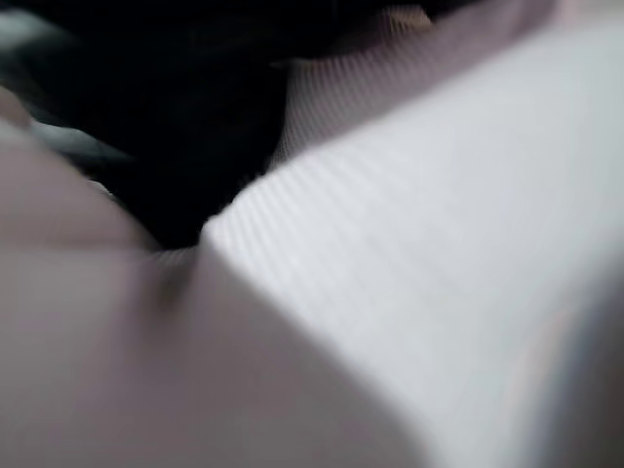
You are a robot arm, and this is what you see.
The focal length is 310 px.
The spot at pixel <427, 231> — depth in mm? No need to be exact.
roughly 103 mm
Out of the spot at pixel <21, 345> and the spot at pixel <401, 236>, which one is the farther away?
the spot at pixel <401, 236>
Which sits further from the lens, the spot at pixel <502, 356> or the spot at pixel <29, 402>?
the spot at pixel <502, 356>
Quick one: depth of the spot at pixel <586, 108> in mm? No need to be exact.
roughly 77 mm
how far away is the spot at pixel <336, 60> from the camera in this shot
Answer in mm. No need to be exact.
roughly 80 mm
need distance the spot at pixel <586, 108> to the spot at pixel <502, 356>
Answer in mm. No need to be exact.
roughly 66 mm
